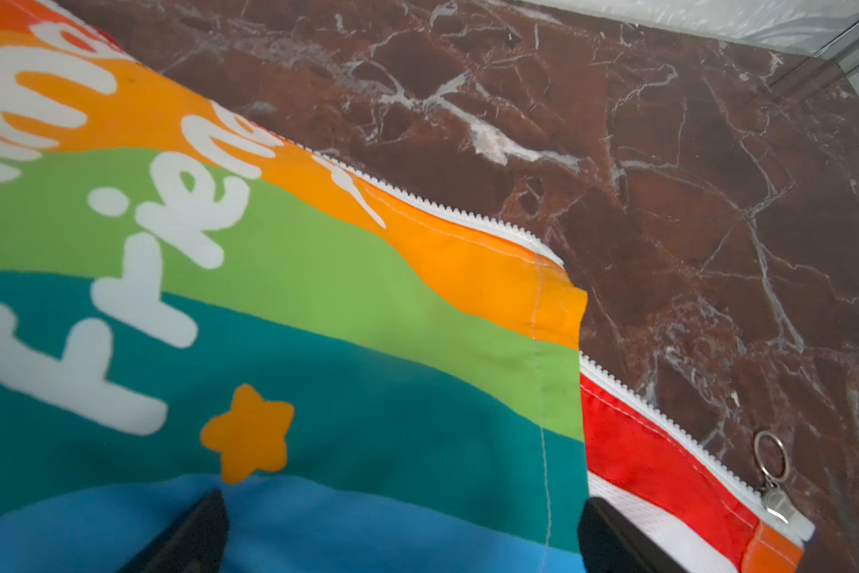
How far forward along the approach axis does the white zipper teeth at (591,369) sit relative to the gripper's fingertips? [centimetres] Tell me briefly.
Something like 6.8 centimeters.
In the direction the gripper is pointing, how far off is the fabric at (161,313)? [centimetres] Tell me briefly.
About 1.6 centimeters.
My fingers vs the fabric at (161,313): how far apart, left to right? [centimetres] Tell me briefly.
Roughly 5.4 centimeters to the left for the fabric at (161,313).
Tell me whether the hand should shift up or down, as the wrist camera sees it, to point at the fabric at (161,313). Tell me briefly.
Up.
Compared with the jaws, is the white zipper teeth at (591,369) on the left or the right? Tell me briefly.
It's right for the white zipper teeth at (591,369).
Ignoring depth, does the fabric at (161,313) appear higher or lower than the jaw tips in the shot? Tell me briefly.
The fabric at (161,313) is higher in the shot.
